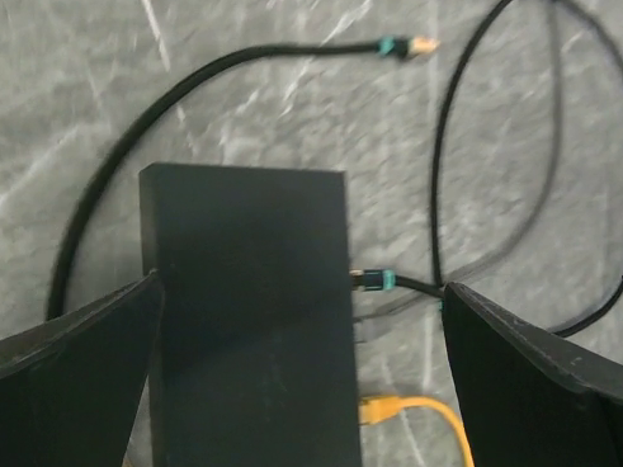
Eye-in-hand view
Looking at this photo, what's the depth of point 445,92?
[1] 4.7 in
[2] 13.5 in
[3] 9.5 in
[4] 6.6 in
[2] 13.5 in

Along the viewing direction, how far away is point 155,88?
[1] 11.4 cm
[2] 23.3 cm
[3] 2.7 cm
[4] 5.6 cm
[2] 23.3 cm

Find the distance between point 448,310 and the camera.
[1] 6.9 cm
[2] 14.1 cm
[2] 14.1 cm

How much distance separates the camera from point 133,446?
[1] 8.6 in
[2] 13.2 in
[1] 8.6 in

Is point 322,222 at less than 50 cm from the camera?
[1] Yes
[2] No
[1] Yes

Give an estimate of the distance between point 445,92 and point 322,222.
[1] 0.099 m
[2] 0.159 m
[2] 0.159 m

